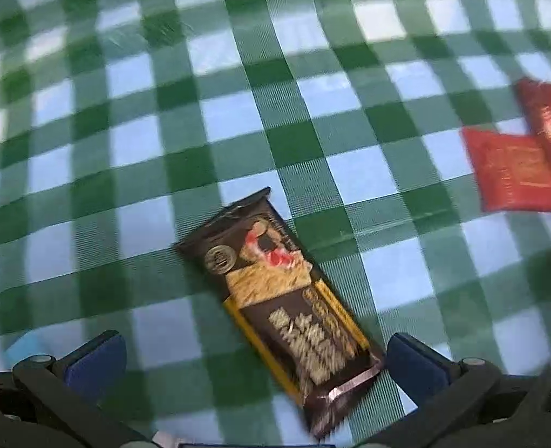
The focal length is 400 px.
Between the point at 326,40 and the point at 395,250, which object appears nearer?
the point at 395,250

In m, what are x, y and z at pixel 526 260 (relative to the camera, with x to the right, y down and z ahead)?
(0.143, 0.019, 0.195)

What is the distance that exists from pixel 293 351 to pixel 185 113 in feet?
0.50

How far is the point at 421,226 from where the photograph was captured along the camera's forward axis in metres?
0.20

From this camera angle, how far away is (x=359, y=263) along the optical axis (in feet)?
0.65

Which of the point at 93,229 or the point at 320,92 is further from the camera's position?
the point at 320,92

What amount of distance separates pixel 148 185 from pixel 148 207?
14 mm

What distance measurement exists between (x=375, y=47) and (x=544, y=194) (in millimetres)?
148

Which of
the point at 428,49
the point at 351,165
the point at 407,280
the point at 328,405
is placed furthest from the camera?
the point at 428,49

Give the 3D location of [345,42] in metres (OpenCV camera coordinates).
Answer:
(0.048, -0.124, 0.254)

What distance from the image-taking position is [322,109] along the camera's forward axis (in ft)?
0.77

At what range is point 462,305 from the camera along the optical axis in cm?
18.8

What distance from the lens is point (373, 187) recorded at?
0.21 m

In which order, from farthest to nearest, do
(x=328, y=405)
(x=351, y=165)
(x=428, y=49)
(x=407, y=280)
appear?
(x=428, y=49), (x=351, y=165), (x=407, y=280), (x=328, y=405)

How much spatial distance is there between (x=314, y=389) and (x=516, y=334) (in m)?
0.11

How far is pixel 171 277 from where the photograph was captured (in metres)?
0.20

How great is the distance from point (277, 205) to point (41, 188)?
0.483 feet

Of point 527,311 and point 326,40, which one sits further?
point 326,40

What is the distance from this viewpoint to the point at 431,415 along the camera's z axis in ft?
0.23

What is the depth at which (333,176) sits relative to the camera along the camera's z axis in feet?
0.71

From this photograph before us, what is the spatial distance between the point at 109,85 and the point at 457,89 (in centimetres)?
23.5

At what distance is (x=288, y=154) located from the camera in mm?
222

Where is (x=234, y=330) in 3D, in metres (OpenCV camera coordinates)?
(-0.020, 0.051, 0.188)
